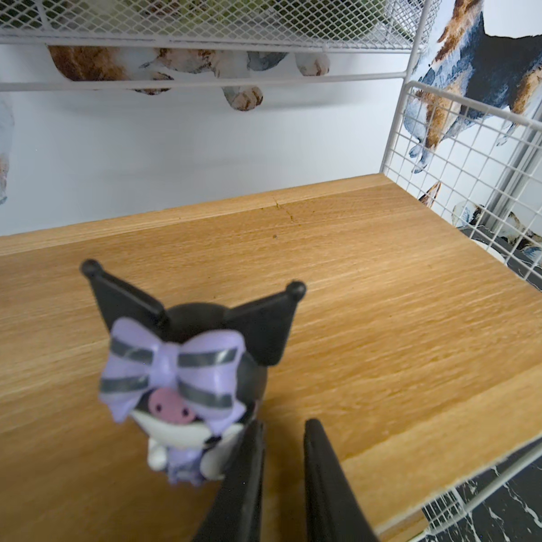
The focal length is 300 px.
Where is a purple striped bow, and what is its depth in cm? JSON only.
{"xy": [146, 373], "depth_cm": 6.3}
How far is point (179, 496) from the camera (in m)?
0.09
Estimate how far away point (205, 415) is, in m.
0.06
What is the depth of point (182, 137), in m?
0.38
